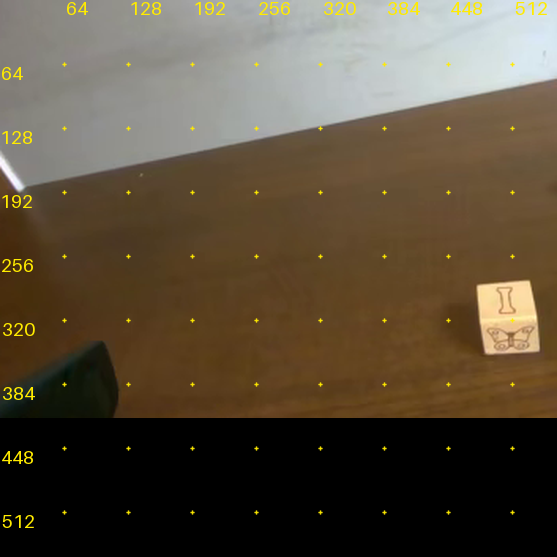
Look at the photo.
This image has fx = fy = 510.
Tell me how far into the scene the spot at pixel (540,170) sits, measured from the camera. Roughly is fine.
41 cm

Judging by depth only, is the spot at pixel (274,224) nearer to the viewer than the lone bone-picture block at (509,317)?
nope

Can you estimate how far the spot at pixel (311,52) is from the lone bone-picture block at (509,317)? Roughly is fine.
41 cm

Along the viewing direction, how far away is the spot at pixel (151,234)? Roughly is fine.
54 cm

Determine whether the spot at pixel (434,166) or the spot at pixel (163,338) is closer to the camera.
the spot at pixel (163,338)

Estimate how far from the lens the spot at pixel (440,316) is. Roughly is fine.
32 cm

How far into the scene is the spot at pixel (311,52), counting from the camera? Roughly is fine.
59 cm

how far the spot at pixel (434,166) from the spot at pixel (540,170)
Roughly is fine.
10 cm

